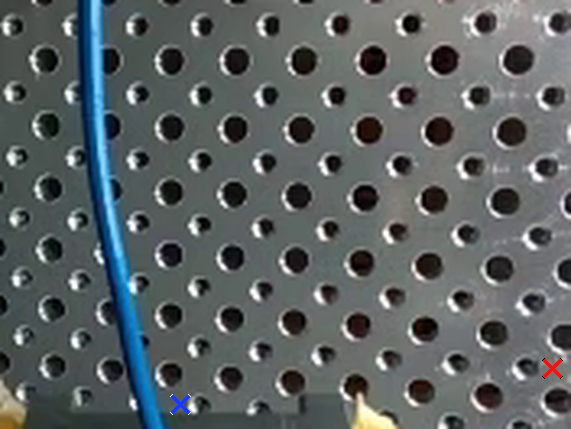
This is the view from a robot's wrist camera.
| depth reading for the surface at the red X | 305 mm. |
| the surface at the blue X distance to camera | 318 mm. |
